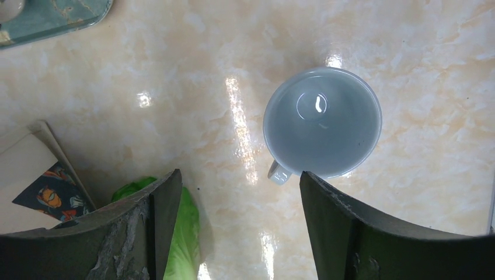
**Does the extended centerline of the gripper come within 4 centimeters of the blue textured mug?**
no

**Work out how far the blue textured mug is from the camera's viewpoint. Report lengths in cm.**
25.7 centimeters

